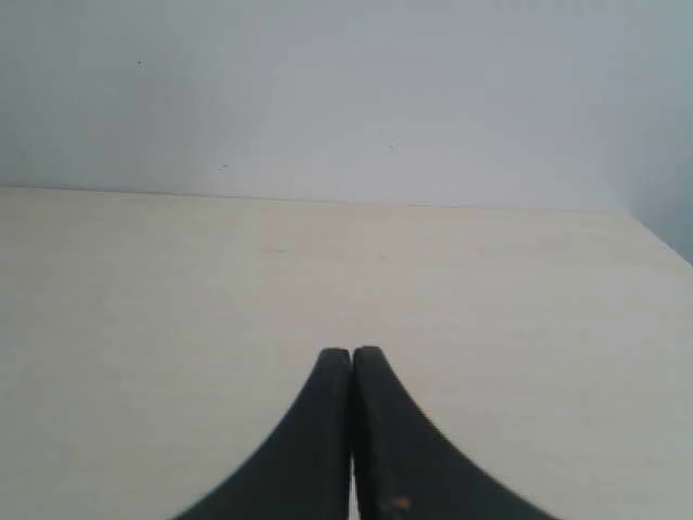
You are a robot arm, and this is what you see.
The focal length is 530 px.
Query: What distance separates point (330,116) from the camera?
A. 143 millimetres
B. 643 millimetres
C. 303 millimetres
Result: B. 643 millimetres
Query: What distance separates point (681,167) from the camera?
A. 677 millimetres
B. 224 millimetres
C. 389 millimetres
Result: A. 677 millimetres
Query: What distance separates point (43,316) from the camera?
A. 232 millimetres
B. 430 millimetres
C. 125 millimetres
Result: B. 430 millimetres
